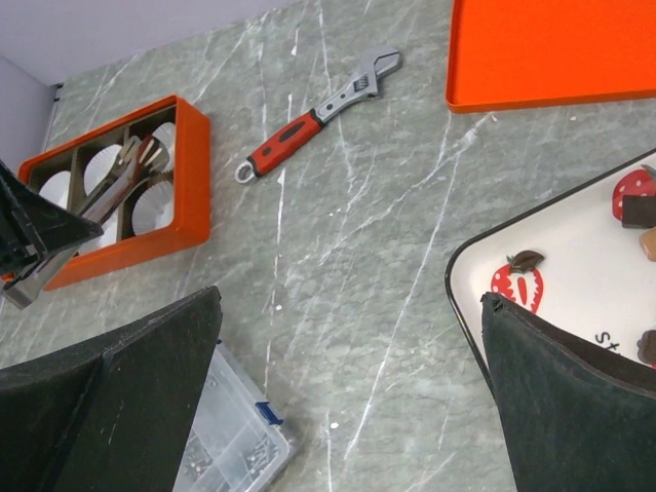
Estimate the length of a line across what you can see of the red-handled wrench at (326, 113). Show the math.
True size ≈ 24.2 cm
Opposite edges: (251, 181), (397, 50)
Apparent size = √((397 - 251)² + (181 - 50)²) = 196 px
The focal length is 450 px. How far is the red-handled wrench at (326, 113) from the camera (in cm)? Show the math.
Depth = focal length · true size / apparent size = 450 · 24.2 / 196 = 55.6 cm
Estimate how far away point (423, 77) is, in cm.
52.3
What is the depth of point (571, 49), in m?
0.463
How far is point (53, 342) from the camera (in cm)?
63.4
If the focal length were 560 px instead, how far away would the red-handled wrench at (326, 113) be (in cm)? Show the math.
Depth = focal length · true size / apparent size = 560 · 24.2 / 196 = 69.1 cm
